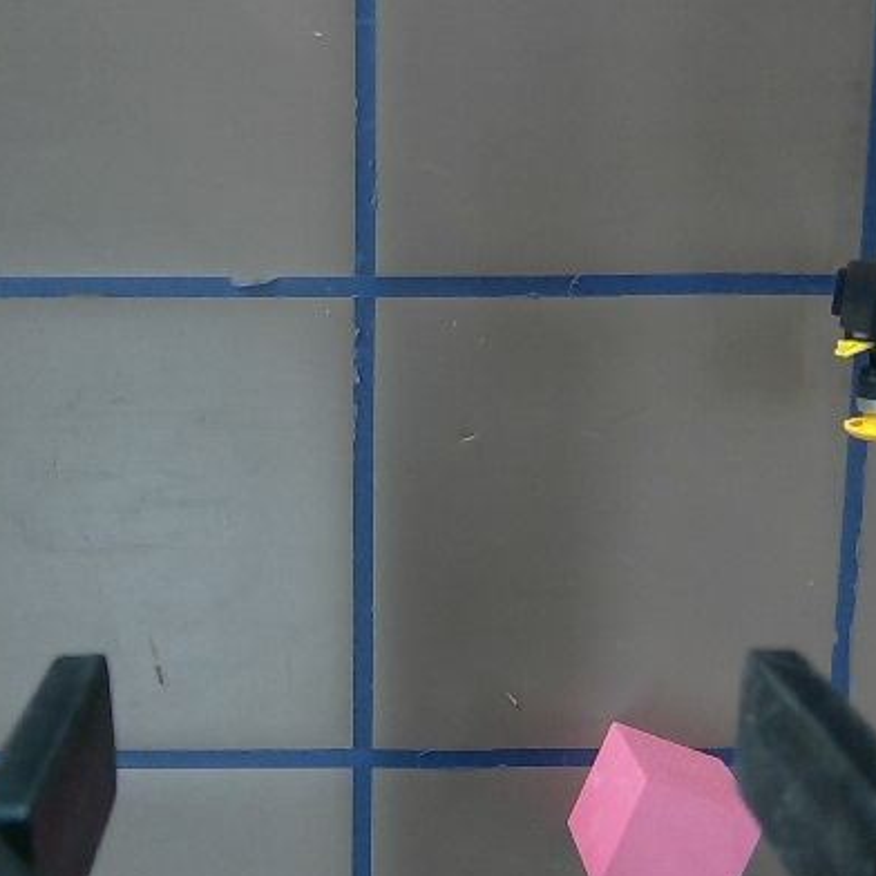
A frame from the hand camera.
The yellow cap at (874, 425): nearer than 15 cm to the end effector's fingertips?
No

